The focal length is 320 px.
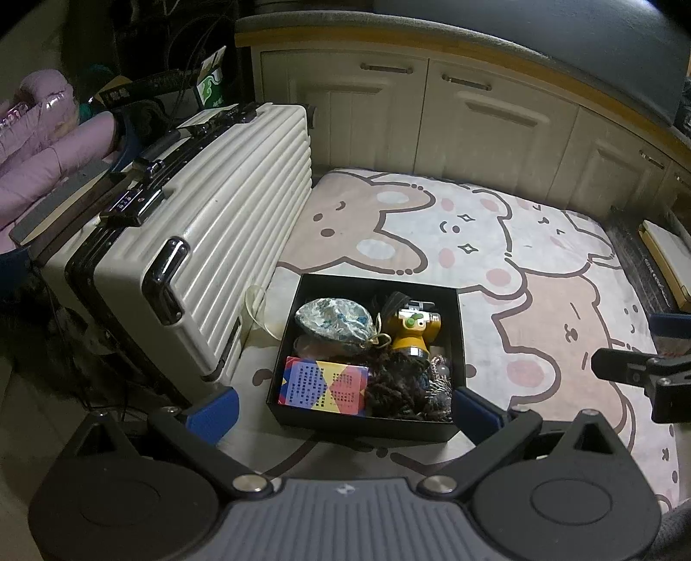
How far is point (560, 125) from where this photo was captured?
0.50m

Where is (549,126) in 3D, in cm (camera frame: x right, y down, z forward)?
(45.5, -41.7, 51.5)

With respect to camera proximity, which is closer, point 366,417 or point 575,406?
point 366,417

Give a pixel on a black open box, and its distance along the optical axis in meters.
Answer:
(456, 337), 0.357 meters

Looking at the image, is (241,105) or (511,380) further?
(241,105)

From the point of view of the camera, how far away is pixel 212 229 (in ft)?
1.00

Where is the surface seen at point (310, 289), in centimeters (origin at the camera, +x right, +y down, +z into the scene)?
(-4.4, -3.3, 41.5)

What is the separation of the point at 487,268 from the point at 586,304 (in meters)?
0.21

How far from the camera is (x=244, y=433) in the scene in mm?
342

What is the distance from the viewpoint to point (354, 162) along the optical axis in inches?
27.52

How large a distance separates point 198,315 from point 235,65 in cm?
60.6

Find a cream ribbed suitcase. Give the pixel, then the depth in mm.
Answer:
[194, 242], 275 mm

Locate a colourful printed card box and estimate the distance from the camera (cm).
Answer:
(324,384), 32.8 cm

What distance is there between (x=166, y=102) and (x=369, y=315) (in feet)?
2.03

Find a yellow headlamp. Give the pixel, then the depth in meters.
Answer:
[416, 331], 0.363 meters

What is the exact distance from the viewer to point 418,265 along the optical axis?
0.50 m

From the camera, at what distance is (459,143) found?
0.61m

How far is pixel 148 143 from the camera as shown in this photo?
1.910 feet

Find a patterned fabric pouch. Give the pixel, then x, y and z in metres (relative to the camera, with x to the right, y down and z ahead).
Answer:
(334,322), at (-0.012, 0.008, 0.355)

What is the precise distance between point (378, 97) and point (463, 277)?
0.42 m

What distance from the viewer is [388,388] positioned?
12.32 inches

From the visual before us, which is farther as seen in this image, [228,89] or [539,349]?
[228,89]
